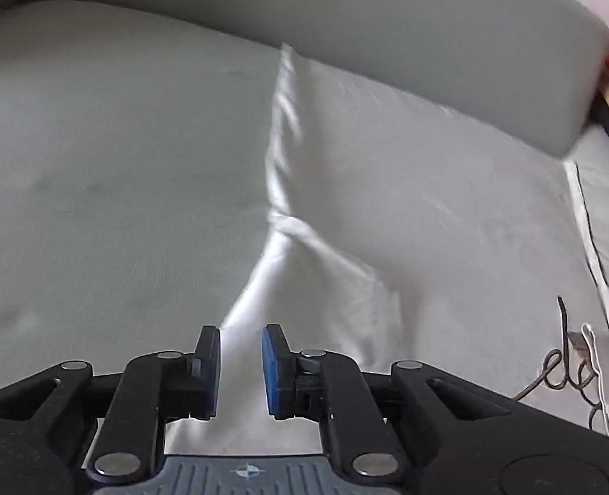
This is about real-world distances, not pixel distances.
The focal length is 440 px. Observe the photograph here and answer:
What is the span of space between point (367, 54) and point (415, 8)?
0.096 meters

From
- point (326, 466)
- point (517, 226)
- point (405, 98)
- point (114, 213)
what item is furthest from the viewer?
point (405, 98)

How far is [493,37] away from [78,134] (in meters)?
0.538

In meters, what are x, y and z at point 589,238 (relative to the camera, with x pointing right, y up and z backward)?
(0.362, 0.008, -0.477)

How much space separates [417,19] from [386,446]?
585 mm

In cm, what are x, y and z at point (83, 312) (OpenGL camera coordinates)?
(-11.3, -3.4, -20.7)

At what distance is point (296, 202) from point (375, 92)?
0.827 feet

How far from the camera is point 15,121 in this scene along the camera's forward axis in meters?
0.291

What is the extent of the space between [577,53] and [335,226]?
52.6 cm

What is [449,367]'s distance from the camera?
0.874 ft

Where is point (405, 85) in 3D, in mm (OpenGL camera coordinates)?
(141, 216, -561)

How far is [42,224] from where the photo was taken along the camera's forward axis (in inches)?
9.35

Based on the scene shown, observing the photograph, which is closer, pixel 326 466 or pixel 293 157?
pixel 326 466

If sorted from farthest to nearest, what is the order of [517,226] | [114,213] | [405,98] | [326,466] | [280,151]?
[405,98] > [517,226] > [280,151] > [114,213] > [326,466]

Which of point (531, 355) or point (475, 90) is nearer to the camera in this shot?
point (531, 355)

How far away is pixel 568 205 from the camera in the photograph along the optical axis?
51.6 cm

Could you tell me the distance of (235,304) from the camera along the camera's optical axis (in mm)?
239

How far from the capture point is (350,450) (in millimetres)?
66

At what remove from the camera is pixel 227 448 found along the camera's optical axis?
0.181m

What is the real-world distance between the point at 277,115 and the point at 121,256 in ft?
0.746

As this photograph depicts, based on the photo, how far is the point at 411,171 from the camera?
0.423 metres

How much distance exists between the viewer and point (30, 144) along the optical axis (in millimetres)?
280
